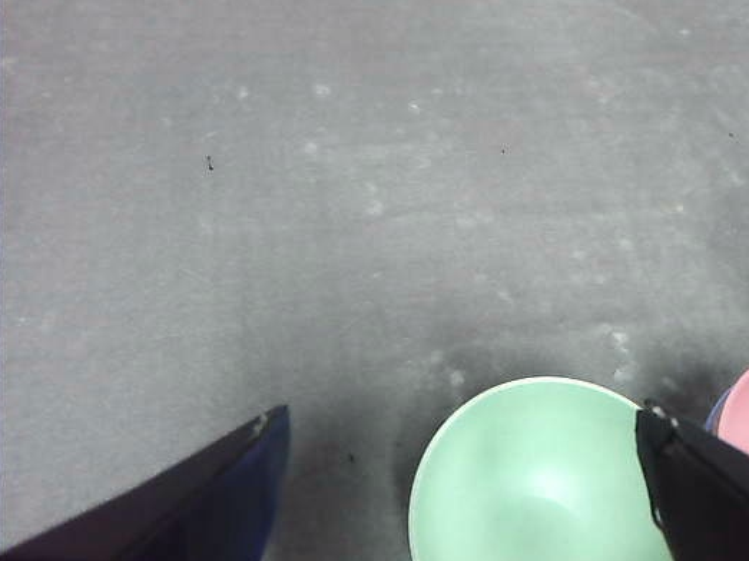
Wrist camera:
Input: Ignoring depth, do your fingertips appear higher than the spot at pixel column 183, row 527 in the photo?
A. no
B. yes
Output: B
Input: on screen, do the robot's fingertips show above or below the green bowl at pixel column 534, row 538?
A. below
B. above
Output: B
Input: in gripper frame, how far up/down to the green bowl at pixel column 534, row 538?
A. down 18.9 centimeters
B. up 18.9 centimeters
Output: A
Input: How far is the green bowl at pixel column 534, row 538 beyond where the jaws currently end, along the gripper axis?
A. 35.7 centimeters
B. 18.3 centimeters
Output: B
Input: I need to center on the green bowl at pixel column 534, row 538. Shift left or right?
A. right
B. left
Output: A
